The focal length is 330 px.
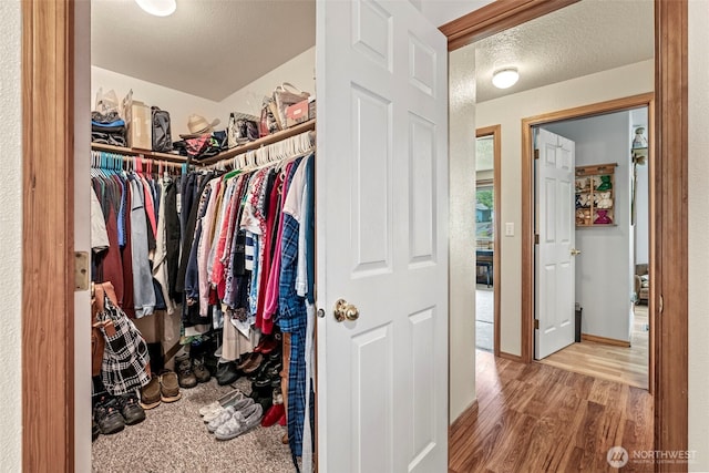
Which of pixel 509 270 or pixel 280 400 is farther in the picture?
pixel 509 270

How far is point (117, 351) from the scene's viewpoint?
1.96 meters

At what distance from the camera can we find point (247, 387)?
242 centimetres

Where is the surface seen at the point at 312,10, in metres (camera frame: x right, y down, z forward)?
(-0.25, -1.37, 1.99)

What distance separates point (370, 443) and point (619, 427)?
1.82m

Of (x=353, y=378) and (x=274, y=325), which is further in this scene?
(x=274, y=325)

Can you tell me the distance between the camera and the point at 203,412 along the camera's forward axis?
6.78 feet

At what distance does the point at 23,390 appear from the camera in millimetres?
535

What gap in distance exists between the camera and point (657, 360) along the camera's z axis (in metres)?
0.89

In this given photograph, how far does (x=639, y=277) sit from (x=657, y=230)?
517cm

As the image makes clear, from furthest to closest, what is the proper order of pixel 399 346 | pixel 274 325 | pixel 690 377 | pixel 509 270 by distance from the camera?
pixel 509 270 → pixel 274 325 → pixel 399 346 → pixel 690 377

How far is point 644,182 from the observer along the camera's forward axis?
4.36 metres

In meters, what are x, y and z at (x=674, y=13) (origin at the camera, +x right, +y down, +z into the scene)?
(0.84, -0.59, 0.87)

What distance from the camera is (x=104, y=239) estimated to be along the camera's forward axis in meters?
1.95

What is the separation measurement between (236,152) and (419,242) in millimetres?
1713

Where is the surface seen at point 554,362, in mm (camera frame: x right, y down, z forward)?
(1787, 1129, 2936)

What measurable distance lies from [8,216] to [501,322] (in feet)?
11.0

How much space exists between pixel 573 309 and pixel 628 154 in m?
1.69

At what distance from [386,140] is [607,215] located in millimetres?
3388

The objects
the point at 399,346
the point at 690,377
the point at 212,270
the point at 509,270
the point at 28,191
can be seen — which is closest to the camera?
the point at 28,191

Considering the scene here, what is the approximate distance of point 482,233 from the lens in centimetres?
712

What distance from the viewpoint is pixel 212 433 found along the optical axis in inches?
74.7

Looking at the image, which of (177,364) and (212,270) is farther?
(177,364)
